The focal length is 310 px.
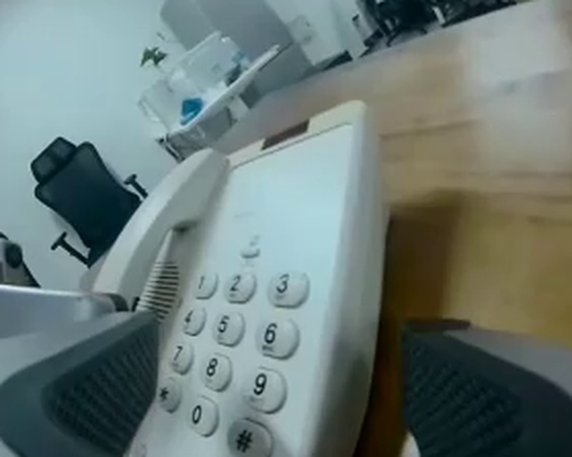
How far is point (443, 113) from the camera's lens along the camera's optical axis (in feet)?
0.717

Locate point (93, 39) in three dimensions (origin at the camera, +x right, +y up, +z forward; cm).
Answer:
(-143.5, 134.1, 175.1)

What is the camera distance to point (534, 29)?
0.202 metres

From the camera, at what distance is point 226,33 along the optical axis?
1.699 metres

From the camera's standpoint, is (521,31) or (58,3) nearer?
(521,31)

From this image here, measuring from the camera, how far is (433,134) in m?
0.212

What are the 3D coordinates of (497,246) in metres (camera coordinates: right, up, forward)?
(0.097, -0.012, 0.130)

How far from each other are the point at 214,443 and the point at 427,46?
0.423 metres

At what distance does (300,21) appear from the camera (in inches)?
89.87

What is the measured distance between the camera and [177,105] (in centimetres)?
143.2

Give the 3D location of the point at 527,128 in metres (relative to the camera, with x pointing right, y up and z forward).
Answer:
(0.149, 0.055, 0.155)

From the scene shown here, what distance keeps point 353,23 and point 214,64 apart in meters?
2.149

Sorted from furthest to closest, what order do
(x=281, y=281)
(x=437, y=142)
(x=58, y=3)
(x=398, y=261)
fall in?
(x=58, y=3)
(x=437, y=142)
(x=398, y=261)
(x=281, y=281)

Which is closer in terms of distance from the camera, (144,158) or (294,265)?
(294,265)

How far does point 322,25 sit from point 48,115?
2455mm

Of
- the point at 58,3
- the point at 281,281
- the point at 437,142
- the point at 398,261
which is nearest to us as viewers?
the point at 281,281

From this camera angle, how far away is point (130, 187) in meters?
2.077

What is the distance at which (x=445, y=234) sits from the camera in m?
0.154

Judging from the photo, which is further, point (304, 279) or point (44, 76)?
point (44, 76)

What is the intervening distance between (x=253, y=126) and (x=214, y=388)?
506 millimetres

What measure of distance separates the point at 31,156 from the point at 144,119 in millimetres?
887

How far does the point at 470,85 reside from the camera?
218 mm

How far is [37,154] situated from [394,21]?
3.509m
